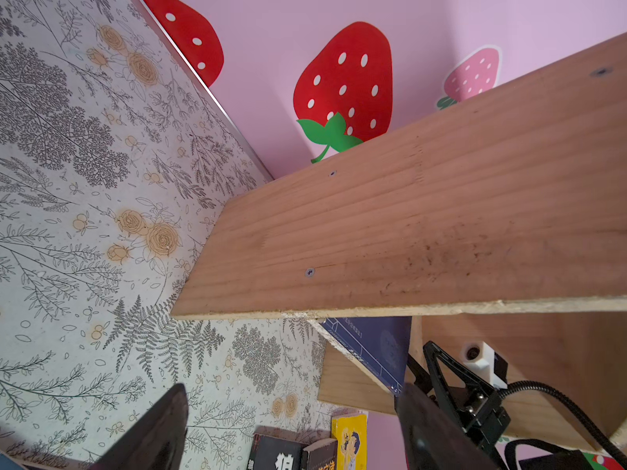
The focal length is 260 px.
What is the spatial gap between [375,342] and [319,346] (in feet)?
1.053

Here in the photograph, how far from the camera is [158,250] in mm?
325

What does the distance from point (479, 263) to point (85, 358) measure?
0.349 metres

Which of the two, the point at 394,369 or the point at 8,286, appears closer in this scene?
the point at 8,286

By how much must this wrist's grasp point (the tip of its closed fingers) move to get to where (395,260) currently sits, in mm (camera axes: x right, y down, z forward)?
(64, -36, 99)

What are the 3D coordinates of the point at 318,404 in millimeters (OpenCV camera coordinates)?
(9, 336, 547)

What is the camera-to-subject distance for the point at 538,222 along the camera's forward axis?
160 millimetres

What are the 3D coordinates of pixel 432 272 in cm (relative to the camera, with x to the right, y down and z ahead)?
(7.5, 2.3, 17.2)

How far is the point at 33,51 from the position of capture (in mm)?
255

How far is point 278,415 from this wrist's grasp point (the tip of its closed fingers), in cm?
43.0

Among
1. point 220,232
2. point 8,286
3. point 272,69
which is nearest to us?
point 8,286

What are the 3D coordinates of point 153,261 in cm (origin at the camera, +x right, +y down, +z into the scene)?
(-20.2, 3.2, 31.8)

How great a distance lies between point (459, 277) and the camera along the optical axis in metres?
0.162

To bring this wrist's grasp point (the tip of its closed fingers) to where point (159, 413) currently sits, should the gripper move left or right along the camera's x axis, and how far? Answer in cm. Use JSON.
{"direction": "left", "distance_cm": 3.9}

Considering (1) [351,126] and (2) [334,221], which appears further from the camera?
(1) [351,126]

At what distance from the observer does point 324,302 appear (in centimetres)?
20.2

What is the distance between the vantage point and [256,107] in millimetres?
481

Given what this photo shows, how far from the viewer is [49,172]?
248 millimetres

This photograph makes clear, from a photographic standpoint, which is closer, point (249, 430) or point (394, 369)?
point (394, 369)

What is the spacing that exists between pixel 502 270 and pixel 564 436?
369mm

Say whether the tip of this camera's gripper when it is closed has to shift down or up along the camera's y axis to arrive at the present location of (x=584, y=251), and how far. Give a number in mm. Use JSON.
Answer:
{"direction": "up", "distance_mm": 46}

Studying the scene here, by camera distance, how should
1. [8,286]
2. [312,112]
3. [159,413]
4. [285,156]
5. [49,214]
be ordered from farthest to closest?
[285,156] → [312,112] → [49,214] → [8,286] → [159,413]

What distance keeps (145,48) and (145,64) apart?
0.025 metres

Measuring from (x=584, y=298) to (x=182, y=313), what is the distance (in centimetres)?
34.0

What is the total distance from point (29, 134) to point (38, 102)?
0.036 m

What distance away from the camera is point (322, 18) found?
372mm

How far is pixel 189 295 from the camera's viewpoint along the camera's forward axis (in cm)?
32.0
